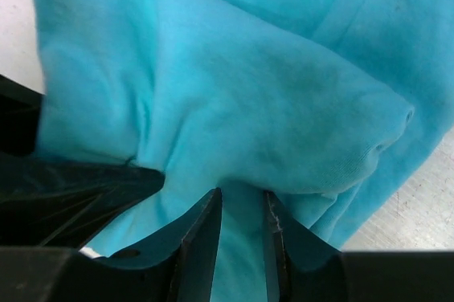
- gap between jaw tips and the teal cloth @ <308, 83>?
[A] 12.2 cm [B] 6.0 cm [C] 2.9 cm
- [B]
